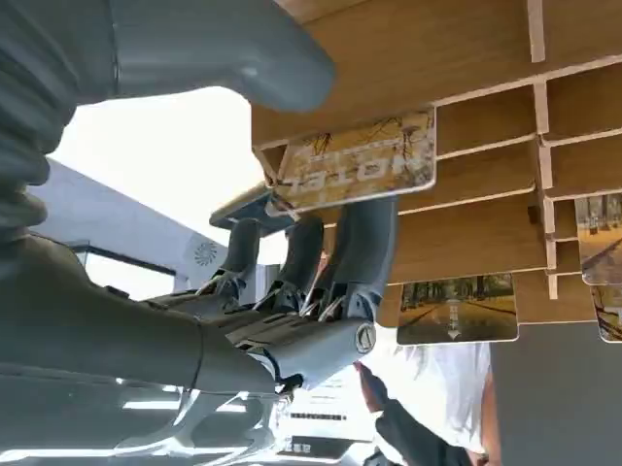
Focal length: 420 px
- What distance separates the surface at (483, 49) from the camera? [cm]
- About 12.5cm
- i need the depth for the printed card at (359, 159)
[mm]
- About 132mm
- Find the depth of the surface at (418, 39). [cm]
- About 13.8cm
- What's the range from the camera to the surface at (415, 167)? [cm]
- About 11.9cm
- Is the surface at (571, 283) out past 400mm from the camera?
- No
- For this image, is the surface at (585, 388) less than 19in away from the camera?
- Yes
